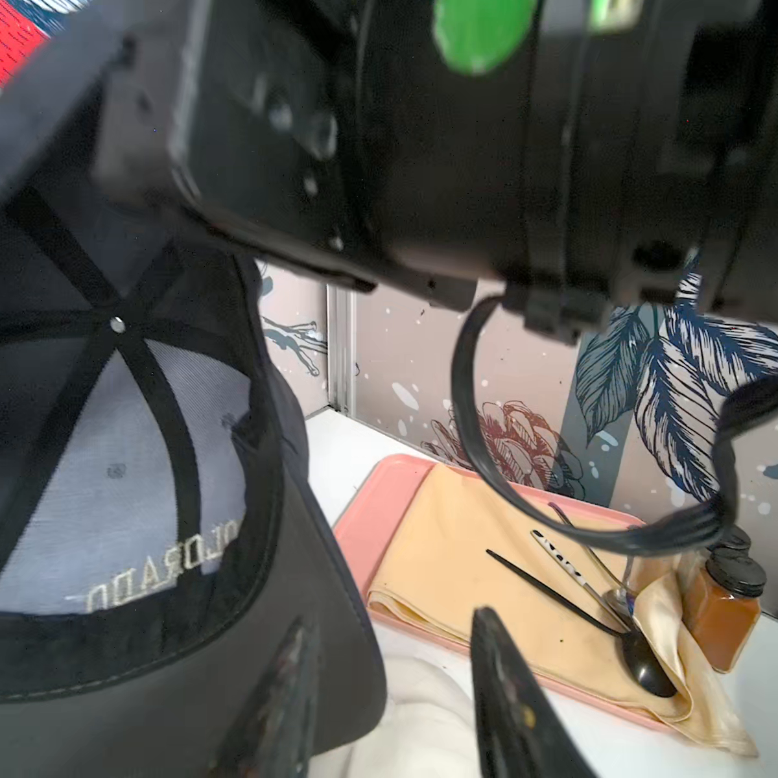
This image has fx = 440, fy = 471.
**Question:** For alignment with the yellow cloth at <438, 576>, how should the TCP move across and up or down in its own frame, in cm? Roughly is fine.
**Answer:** 5 cm right and 32 cm down

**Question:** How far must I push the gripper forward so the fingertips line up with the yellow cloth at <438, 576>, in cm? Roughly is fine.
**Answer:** 28 cm

